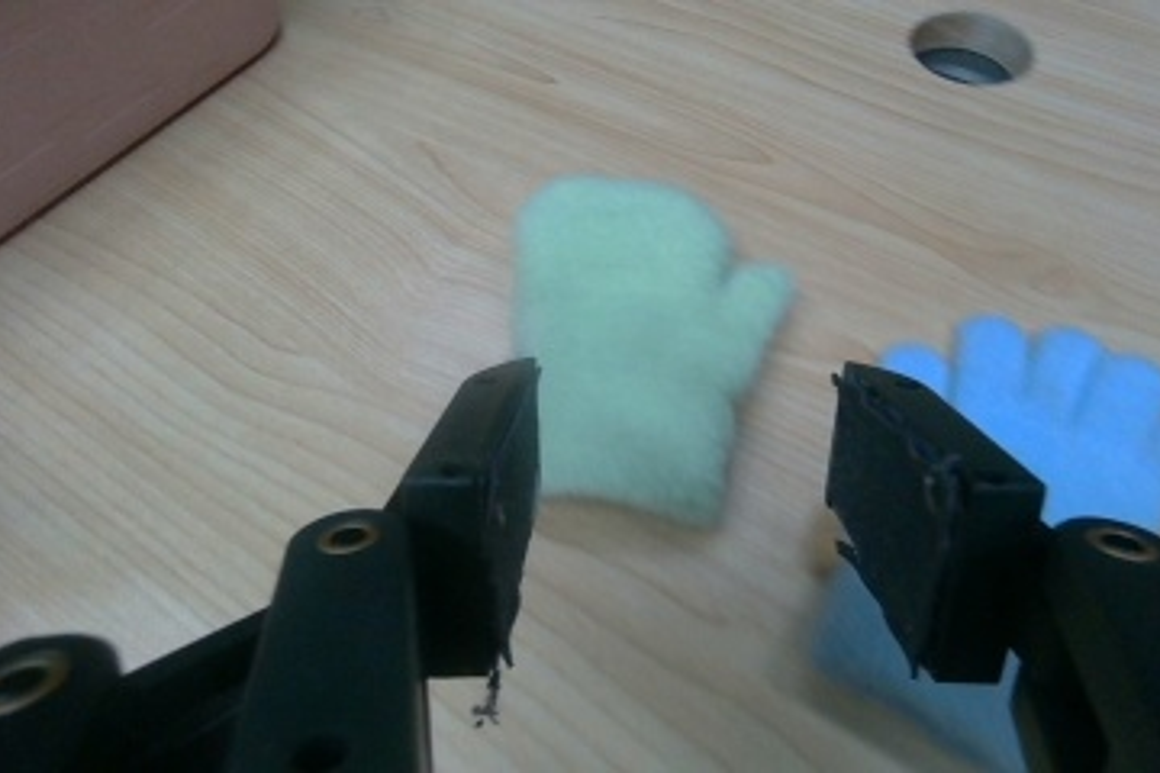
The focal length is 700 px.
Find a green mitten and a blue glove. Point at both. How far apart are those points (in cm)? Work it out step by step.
Green mitten: pixel (642, 346), depth ≈ 19.9 cm
Blue glove: pixel (1071, 423), depth ≈ 19.1 cm
Gap in the image plane ≈ 12.0 cm
Depth gap = 19.9 - 19.1 = 0.8 cm
Total distance = sqrt(gap in the image plane^2 + depth gap^2) = sqrt(12.0^2 + 0.8^2) = 12.0 cm
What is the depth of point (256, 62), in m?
0.306
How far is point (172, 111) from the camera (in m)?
0.285
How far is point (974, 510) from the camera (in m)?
0.070
